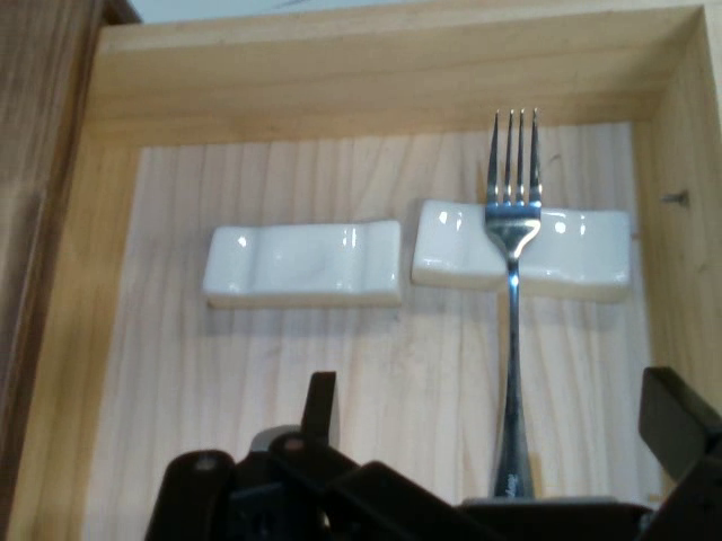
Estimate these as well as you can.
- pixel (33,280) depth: 280 mm
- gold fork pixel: not in this picture
